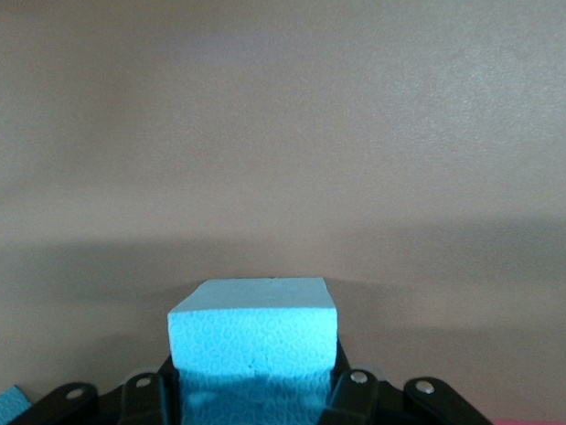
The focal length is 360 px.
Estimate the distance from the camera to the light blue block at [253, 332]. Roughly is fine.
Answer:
12 cm
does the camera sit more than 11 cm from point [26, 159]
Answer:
yep
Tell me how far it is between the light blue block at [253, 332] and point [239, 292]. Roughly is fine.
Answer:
3 cm
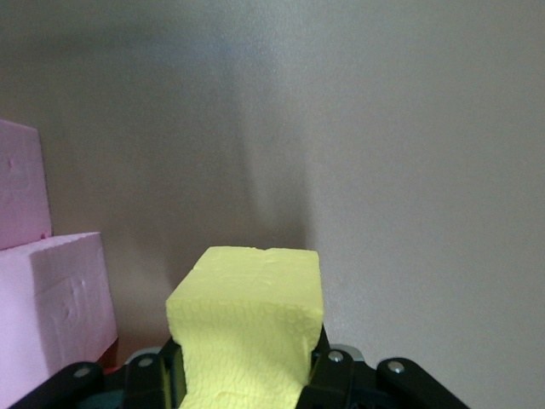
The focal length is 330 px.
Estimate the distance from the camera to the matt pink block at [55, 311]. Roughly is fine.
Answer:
14 cm
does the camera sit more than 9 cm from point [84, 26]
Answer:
yep
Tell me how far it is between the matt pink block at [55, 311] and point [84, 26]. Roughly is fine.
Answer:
15 cm
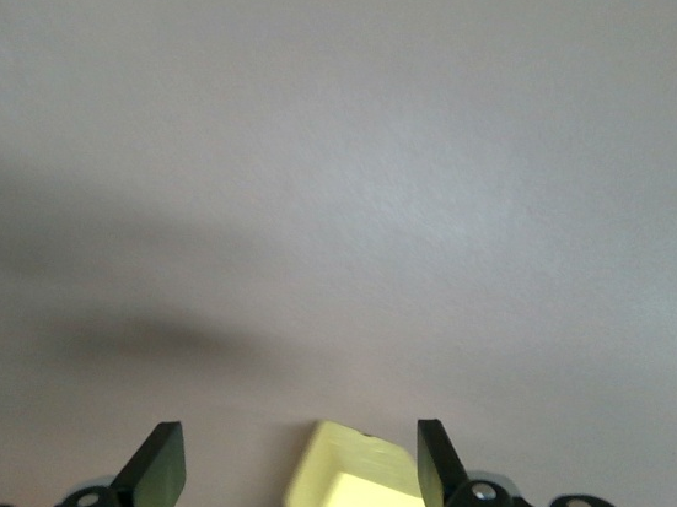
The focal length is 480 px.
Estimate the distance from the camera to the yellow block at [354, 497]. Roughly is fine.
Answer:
24 cm
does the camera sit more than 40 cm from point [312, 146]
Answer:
nope
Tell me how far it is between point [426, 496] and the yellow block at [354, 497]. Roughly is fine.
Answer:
11 cm
